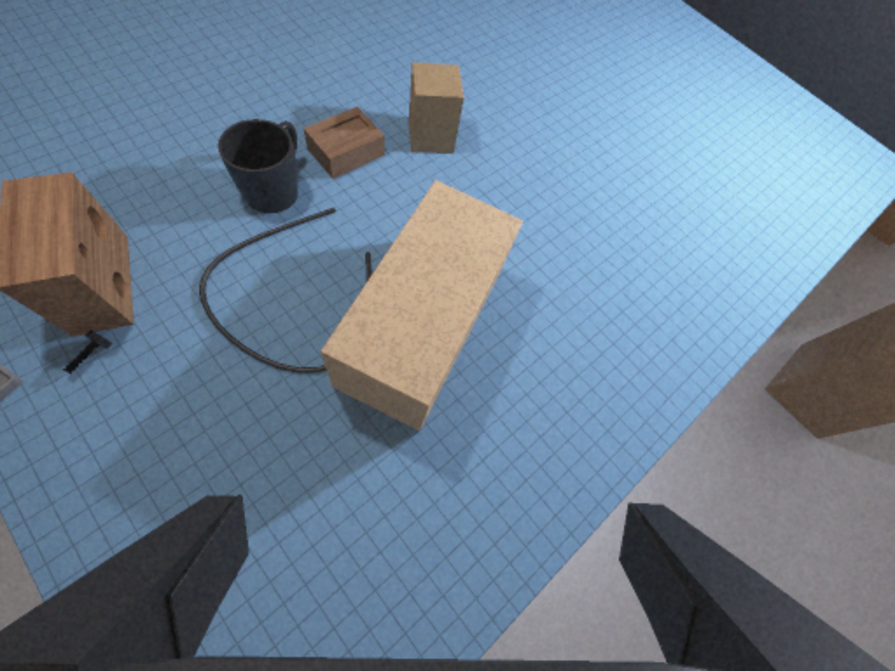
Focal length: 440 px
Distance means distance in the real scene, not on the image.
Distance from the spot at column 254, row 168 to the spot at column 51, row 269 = 26.3 centimeters
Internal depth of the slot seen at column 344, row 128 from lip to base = 0.5 centimeters
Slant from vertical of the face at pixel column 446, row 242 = 90 degrees
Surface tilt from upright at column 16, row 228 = 90 degrees
